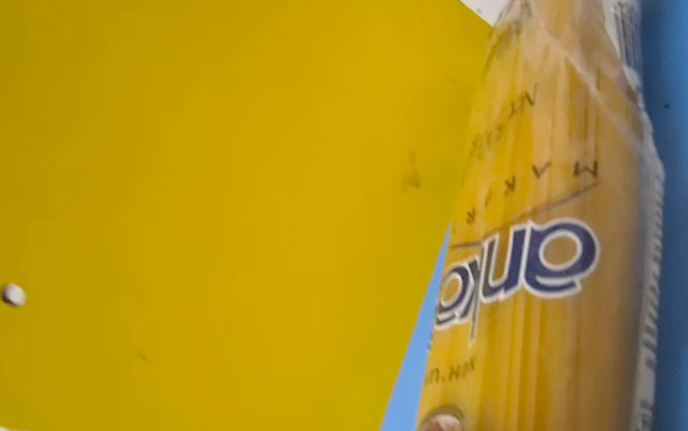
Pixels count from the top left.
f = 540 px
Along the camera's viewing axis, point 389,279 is 0.222 metres out.
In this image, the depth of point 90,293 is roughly 0.192 metres.
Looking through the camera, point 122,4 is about 0.203 metres away.
